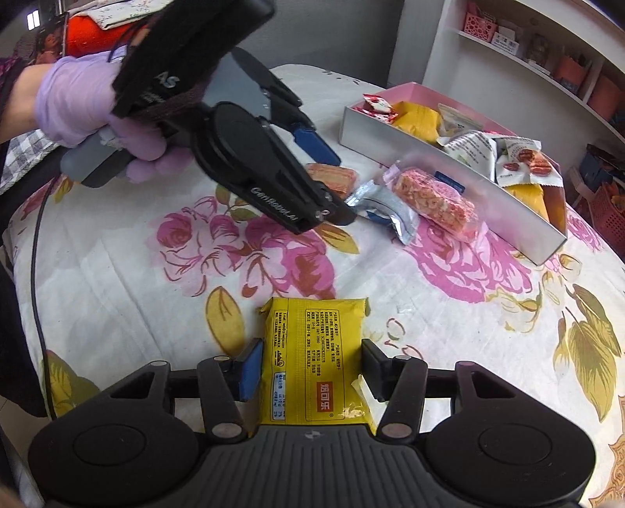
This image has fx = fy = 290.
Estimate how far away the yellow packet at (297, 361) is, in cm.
13.3
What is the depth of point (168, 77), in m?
0.087
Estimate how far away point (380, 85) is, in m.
0.985
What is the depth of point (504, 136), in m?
0.228
